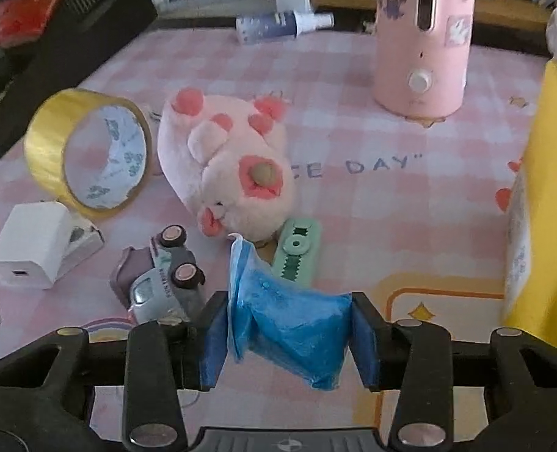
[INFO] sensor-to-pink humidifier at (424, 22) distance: 31 cm
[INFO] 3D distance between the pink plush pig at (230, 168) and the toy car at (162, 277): 7 cm
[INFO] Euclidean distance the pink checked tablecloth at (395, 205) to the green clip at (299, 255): 9 cm
